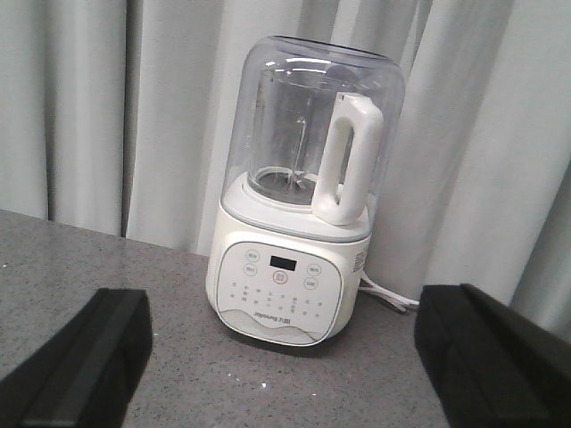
- Tell me the distance from the camera to the point at 12,23. [inches]
- Roughly 25.3in from the viewpoint.
- camera to the point at 359,135 distance pls
[inches]
- Roughly 18.8in.
- Depth estimate for the point at 492,246, please. [inches]
- 26.3in.
